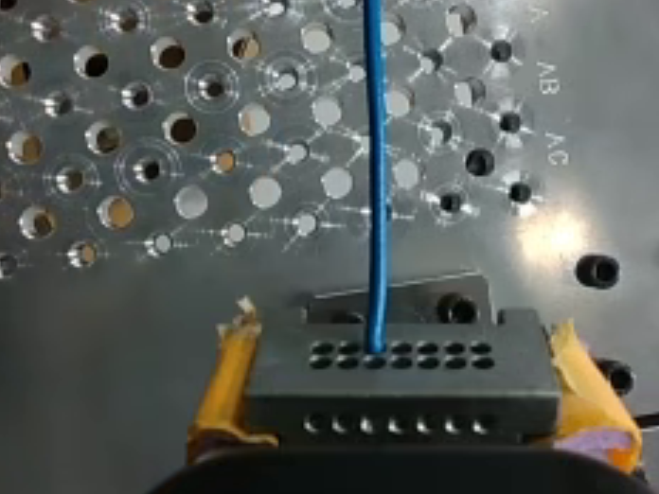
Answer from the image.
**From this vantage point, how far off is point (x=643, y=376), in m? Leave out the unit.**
0.240

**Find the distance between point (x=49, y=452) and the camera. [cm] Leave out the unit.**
23.4

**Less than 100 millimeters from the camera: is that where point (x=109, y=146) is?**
no

